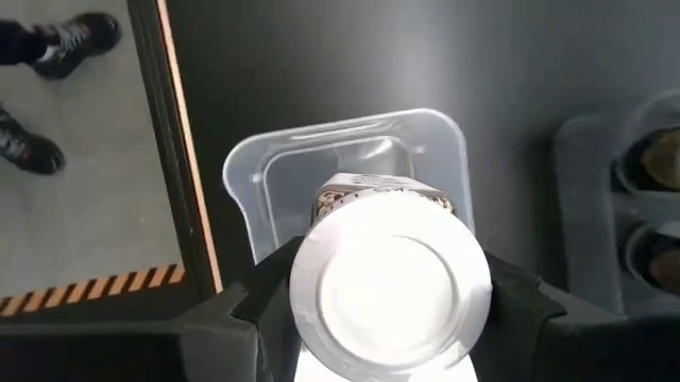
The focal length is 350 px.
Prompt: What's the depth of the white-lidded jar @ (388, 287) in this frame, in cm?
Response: about 8.4 centimeters

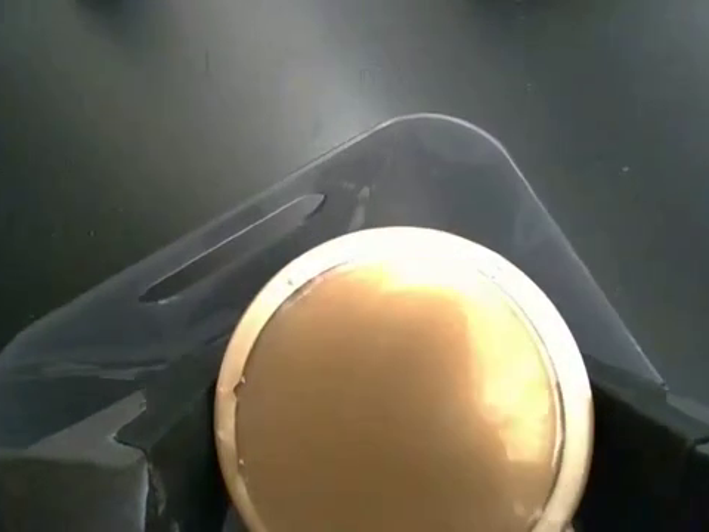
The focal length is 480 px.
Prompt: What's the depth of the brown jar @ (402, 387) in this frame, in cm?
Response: about 7.3 centimeters

